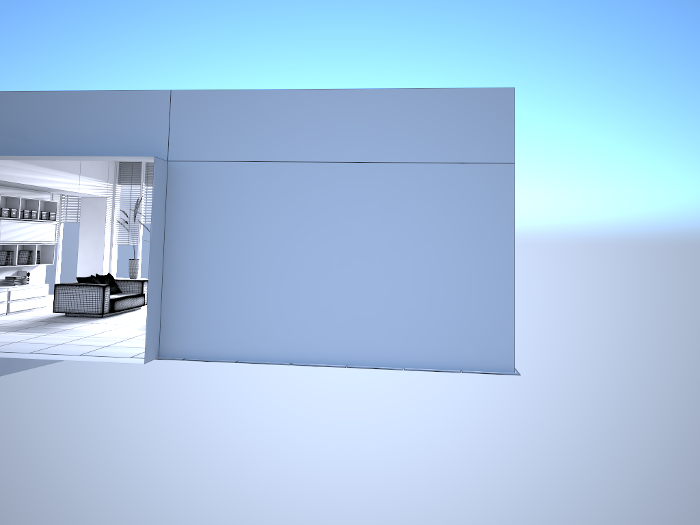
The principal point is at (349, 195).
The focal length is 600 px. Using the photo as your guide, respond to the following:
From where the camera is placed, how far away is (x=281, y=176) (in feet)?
22.2

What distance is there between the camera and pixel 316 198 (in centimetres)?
672

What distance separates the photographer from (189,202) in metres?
6.87

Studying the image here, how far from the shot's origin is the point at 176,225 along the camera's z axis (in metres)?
6.86

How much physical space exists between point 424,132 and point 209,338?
10.8 feet

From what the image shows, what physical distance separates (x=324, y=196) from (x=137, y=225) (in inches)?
321

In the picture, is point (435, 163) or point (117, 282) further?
point (117, 282)

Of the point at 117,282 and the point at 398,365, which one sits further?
the point at 117,282

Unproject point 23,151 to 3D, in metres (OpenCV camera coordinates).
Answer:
(-3.87, -0.52, 7.14)

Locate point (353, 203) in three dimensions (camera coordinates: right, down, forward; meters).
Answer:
(0.04, 0.09, 6.66)

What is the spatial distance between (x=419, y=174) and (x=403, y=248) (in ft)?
2.71

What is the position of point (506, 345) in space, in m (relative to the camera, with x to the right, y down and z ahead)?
(1.65, 1.58, 6.36)

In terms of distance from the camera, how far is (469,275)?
6466 millimetres

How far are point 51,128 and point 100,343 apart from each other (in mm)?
2716

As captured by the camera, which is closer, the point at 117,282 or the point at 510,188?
the point at 510,188

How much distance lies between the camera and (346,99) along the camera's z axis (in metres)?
6.77

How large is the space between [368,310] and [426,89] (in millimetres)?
2512

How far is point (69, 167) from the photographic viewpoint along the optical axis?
1178 centimetres

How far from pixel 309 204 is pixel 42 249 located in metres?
7.70

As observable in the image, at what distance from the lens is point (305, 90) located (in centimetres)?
683

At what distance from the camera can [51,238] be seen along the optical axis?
11751 millimetres
